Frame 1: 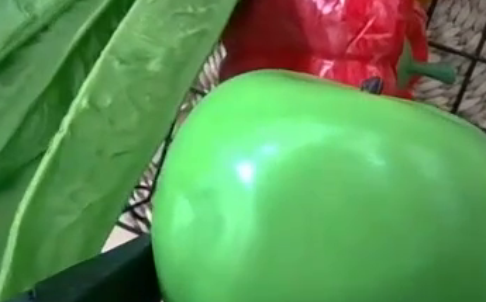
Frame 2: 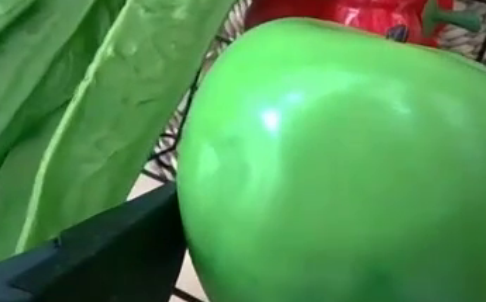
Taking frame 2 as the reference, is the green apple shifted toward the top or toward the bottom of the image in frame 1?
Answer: toward the bottom
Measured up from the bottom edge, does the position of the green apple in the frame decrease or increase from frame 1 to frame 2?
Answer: increase
